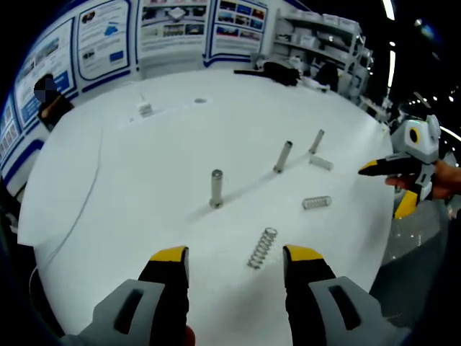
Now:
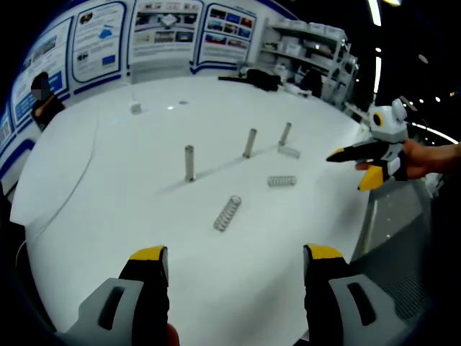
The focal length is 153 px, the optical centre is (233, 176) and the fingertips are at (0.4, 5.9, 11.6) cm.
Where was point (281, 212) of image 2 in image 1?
[316, 240]
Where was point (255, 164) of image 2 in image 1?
[287, 181]
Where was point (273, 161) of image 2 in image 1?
[305, 175]
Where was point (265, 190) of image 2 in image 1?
[300, 214]
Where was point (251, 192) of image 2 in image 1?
[286, 217]
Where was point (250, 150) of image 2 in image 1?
[283, 164]
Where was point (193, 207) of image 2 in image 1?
[223, 241]
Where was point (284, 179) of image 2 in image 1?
[319, 200]
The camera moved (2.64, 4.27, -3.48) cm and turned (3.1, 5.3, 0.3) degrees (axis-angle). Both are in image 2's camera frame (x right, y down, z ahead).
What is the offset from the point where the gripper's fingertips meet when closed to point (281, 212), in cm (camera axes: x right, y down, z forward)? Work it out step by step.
Match in image 1: (316, 240)
Lens distortion: too large to triangulate
Depth by eye ≈ 21.4 cm
Right of the camera ≈ 7.1 cm
Down from the camera ≈ 5.3 cm
Offset = (right, down, depth) − fingertips = (7.1, 5.3, 21.4) − (0.4, 5.9, 11.6) = (6.7, -0.6, 9.8) cm
Between the fingers? no
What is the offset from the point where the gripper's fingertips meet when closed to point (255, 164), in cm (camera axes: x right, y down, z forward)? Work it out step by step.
Match in image 1: (287, 181)
Lens distortion: small
Without the rotation = (287, 181) rotated by (-3.1, -5.3, -0.3) degrees = (272, 189)
Parallax in y = 189 − 164 = 25 px
Pixels from centre = 189 − 176 = 13 px
Depth = (focal length × move down − pixels from centre × move ahead) / parallax = (153 × 4.27 − 13 × (-3.48)) / 25 = (653.31 − (-45.24)) / 25 = 698.55 / 25 = 27.9 cm
Right of the camera = (x − centre x) × depth / focal length = (255 − 233) × 27.9 / 153 = 4.0 cm
Down from the camera = (y − centre y) × depth / focal length = (164 − 176) × 27.9 / 153 = -2.2 cm
Offset = (right, down, depth) − fingertips = (4.0, -2.2, 27.9) − (0.4, 5.9, 11.6) = (3.6, -8.1, 16.3) cm
Between the fingers? no
